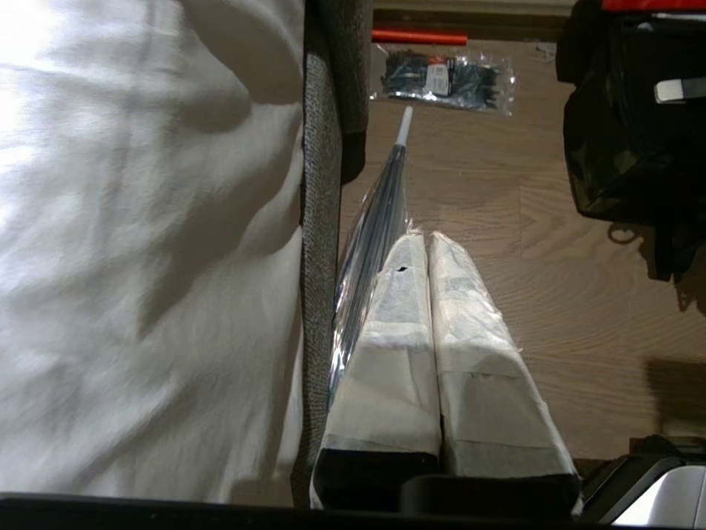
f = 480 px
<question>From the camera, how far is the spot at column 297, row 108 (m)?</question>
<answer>0.320m</answer>
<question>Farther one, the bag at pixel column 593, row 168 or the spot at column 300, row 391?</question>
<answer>the bag at pixel column 593, row 168</answer>
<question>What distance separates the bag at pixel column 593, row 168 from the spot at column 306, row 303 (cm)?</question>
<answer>47.1cm</answer>
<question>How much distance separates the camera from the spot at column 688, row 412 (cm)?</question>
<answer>59.0cm</answer>
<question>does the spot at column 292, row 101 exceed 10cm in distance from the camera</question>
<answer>yes</answer>
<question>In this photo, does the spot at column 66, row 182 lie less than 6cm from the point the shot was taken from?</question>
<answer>no</answer>
